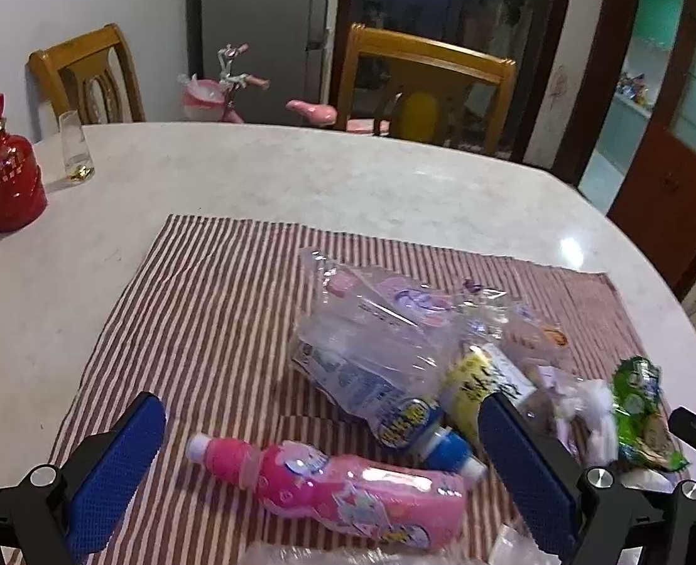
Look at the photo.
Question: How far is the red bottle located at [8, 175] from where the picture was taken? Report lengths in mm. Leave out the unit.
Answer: 366

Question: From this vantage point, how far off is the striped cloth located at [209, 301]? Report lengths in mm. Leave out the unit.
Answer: 376

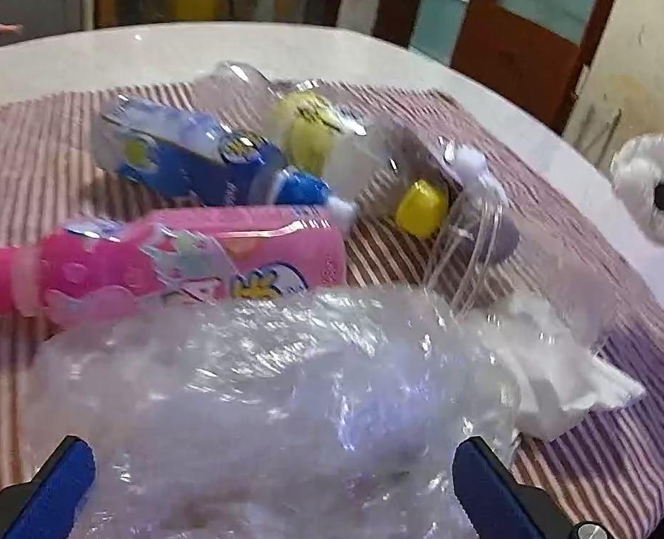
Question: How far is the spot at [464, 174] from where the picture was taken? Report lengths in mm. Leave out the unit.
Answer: 318

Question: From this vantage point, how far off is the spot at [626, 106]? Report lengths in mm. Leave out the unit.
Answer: 1417

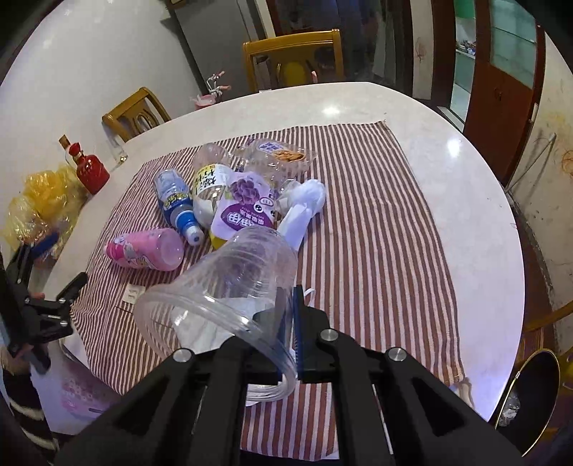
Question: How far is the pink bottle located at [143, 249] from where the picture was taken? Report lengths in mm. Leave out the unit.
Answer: 230

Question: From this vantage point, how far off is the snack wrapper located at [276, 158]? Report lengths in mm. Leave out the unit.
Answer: 293

